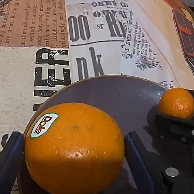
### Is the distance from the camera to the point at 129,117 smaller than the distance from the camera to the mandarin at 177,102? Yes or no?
no

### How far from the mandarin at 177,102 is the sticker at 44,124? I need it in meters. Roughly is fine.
0.11

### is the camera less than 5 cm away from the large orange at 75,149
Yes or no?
no

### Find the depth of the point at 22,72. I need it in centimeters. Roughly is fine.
20

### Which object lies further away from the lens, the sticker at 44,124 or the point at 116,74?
point at 116,74

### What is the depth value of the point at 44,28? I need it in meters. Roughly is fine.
0.24

